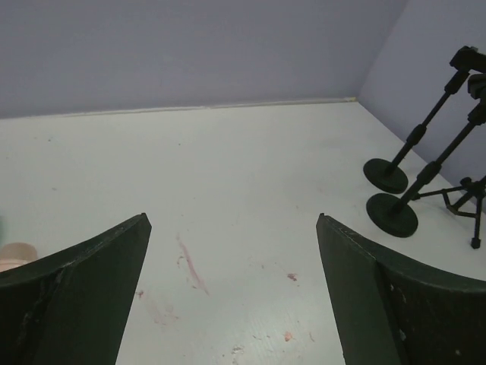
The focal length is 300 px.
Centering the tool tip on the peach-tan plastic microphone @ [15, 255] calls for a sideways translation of 301mm left.
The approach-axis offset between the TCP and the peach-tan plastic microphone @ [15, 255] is 101mm.
